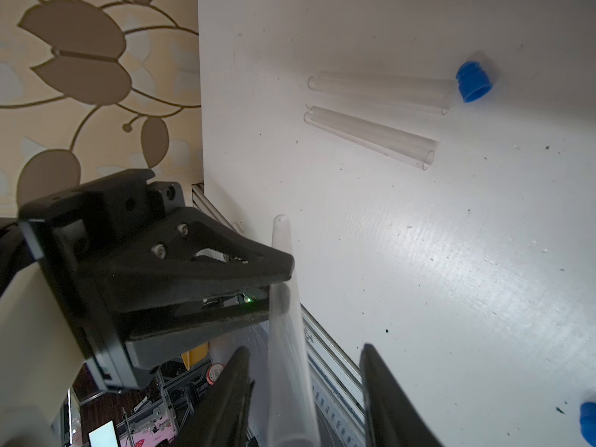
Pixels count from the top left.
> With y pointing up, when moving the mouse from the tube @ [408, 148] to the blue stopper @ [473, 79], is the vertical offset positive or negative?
positive
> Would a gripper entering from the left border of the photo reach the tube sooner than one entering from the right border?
no
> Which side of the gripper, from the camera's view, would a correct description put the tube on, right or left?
right
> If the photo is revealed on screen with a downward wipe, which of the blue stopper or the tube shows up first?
the blue stopper
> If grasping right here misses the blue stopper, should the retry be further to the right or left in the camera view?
right
